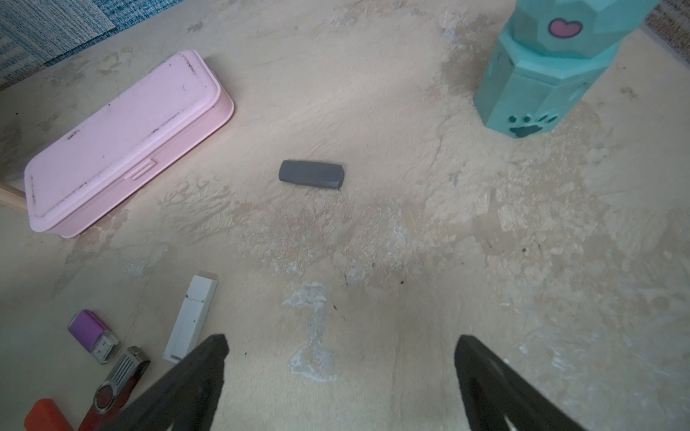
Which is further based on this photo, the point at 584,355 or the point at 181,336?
the point at 181,336

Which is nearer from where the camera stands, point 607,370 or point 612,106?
point 607,370

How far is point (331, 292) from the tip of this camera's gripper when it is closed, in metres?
0.078

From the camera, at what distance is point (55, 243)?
240 mm

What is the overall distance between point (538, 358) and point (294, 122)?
0.240 m

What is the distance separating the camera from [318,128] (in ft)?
0.729

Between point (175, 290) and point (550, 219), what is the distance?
281 mm

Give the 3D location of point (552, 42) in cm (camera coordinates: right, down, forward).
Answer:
(11.2, -8.4, 12.7)

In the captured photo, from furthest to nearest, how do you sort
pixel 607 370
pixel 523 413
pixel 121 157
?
pixel 121 157
pixel 607 370
pixel 523 413

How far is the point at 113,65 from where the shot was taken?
1.063 ft

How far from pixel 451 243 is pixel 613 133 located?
136mm

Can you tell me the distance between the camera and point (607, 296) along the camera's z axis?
0.141m

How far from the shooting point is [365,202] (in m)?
0.190

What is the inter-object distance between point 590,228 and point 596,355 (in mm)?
70

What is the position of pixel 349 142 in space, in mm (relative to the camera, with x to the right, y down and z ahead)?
(7, -57, 211)

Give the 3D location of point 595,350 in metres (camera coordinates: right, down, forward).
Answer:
(0.142, 0.071, 0.134)

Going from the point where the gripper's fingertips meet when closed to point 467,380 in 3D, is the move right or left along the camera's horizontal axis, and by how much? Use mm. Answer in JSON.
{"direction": "right", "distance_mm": 45}

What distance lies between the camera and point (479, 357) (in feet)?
0.266

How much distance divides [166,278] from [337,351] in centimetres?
15.4

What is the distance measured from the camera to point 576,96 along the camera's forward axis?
0.150m

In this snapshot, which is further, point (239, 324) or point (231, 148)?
point (231, 148)

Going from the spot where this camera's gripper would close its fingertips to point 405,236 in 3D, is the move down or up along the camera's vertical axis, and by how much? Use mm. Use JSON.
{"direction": "up", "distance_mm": 35}

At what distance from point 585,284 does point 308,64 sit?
279 millimetres

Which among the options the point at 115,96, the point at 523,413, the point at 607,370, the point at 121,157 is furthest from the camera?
the point at 115,96

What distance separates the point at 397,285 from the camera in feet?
0.542

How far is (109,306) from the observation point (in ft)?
0.671

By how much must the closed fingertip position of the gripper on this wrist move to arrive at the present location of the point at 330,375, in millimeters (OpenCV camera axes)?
(-7, 47, 60)
